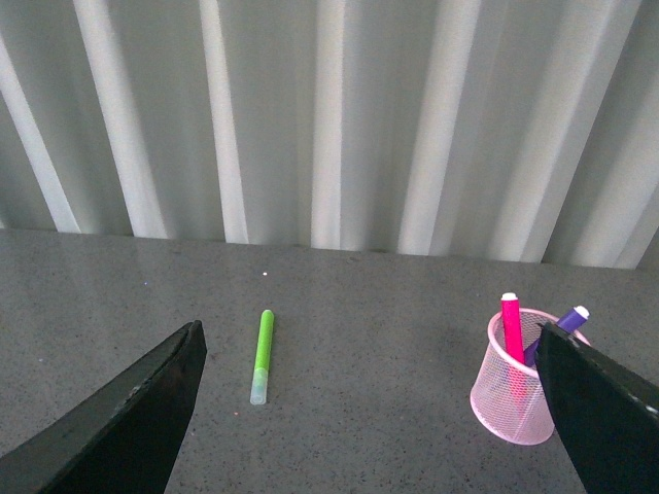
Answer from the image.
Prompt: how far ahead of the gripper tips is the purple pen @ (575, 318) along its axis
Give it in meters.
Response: 0.185

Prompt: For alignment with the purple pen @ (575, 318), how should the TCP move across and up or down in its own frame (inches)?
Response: 7.6 to the right, 5.7 down

